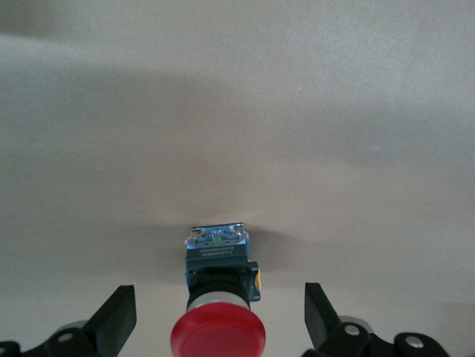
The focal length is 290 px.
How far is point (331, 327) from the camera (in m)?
0.11
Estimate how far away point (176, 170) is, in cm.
16.4
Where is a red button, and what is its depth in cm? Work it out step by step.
Location: (218, 339)
Edge pixels: (173, 328), (264, 328)
Span in pixels = 264 - 173 = 91 px
Real span ≈ 3.6 cm
Depth = focal length × real span / span in pixels = 290 × 3.6 / 91 = 11.5 cm
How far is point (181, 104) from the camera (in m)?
0.15
